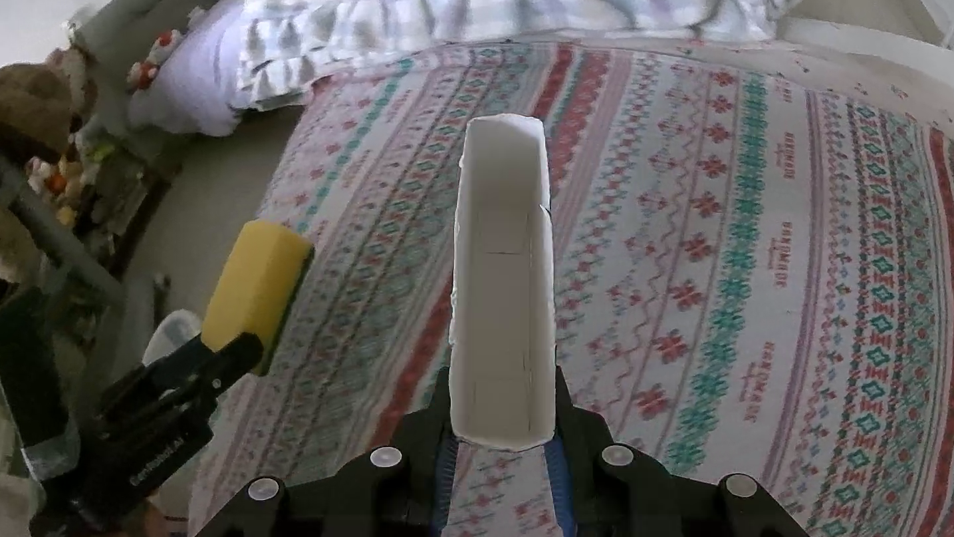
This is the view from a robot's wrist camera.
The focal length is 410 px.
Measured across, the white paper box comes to 0.9 inches.
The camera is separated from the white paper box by 3.7 inches.
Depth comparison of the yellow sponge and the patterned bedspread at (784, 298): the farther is the yellow sponge.
